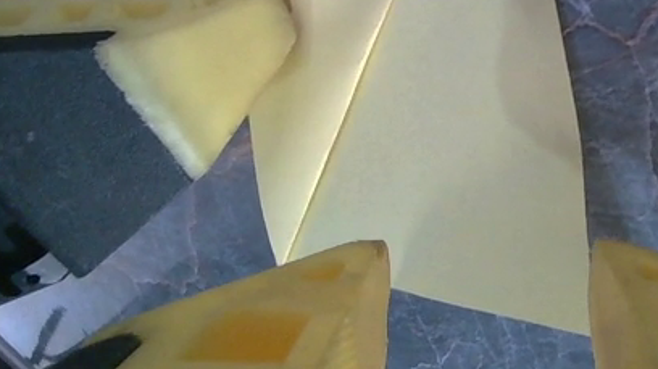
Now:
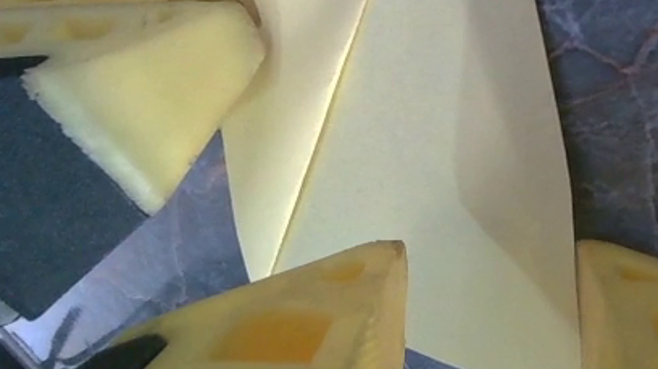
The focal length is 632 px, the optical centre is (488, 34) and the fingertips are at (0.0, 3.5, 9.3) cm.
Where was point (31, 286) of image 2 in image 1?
[84, 243]
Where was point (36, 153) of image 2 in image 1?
[100, 119]
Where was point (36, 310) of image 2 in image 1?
[86, 267]
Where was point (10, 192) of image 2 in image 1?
[74, 154]
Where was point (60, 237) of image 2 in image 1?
[113, 198]
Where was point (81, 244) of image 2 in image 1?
[131, 205]
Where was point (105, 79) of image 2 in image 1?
[163, 53]
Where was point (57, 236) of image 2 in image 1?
[111, 196]
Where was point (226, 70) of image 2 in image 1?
[263, 50]
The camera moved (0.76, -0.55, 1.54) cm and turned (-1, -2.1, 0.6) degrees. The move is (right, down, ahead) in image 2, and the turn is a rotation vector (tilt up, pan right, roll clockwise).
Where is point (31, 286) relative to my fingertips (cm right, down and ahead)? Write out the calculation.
Match in image 1: (84, 243)
Lens distortion: small
With the camera's turn undone = (84, 243) rotated by (1, 2.1, -0.6) degrees = (120, 230)
Shift in x = 120 - 31 = 89 px
Pixels from centre = 120 - 488 = -368 px
Depth = (focal length * move right - pixels from centre * move ahead) / shift = (632 * 0.76 - (-368) * 1.54) / 89 = (480.32 - (-566.72)) / 89 = 1047.04 / 89 = 11.8 cm
Right of the camera = (x - centre x) * depth / focal length = (31 - 488) * 11.8 / 632 = -8.5 cm
Down from the camera = (y - centre y) * depth / focal length = (286 - 34) * 11.8 / 632 = 4.7 cm
Offset = (right, down, depth) - fingertips = (-8.5, 4.7, 11.8) - (0.0, 3.5, 9.3) = (-8.5, 1.2, 2.5) cm
Between the fingers? no
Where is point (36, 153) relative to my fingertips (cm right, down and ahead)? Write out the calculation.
Match in image 1: (100, 119)
Lens distortion: small
With the camera's turn undone = (100, 119) rotated by (1, 2.1, -0.6) degrees = (133, 110)
Shift in x = 133 - 36 = 97 px
Pixels from centre = 133 - 488 = -355 px
Depth = (focal length * move right - pixels from centre * move ahead) / shift = (632 * 0.76 - (-355) * 1.54) / 97 = (480.32 - (-546.7)) / 97 = 1027.02 / 97 = 10.6 cm
Right of the camera = (x - centre x) * depth / focal length = (36 - 488) * 10.6 / 632 = -7.6 cm
Down from the camera = (y - centre y) * depth / focal length = (153 - 34) * 10.6 / 632 = 2.0 cm
Offset = (right, down, depth) - fingertips = (-7.6, 2.0, 10.6) - (0.0, 3.5, 9.3) = (-7.6, -1.5, 1.3) cm
Between the fingers? no
